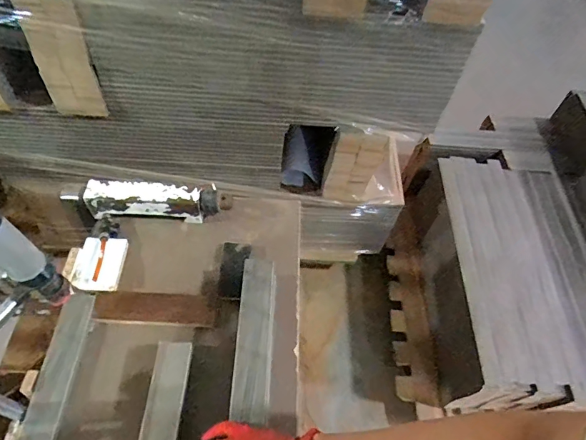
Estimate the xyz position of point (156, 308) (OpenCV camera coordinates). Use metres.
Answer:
(-0.224, 0.145, 0.703)

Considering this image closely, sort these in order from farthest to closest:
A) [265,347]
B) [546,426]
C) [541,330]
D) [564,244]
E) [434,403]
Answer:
[564,244] → [434,403] → [541,330] → [265,347] → [546,426]

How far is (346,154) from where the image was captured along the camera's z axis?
1.213m

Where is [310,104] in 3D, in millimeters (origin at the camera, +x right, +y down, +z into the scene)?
(47, -308, 1142)

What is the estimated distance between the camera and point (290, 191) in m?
1.449

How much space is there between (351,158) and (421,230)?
57.3 centimetres

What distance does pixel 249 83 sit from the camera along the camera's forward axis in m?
1.132

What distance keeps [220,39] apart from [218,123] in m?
0.258

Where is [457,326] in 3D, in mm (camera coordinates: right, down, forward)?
(523, 338, 1364)

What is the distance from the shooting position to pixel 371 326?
1.530 m

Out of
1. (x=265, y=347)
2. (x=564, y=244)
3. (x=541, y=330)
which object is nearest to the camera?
(x=265, y=347)

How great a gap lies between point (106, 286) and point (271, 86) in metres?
0.669

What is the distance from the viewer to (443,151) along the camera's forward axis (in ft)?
5.363

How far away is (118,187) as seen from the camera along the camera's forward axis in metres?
0.769

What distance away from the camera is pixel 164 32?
3.355ft

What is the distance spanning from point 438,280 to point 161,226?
955mm

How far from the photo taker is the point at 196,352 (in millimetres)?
684

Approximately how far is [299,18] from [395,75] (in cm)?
29.1

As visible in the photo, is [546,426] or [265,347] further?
[265,347]

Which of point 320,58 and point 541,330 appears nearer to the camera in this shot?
point 320,58

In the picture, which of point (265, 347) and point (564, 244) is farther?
point (564, 244)

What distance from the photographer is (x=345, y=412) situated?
1449 millimetres

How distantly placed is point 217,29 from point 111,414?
2.761 feet
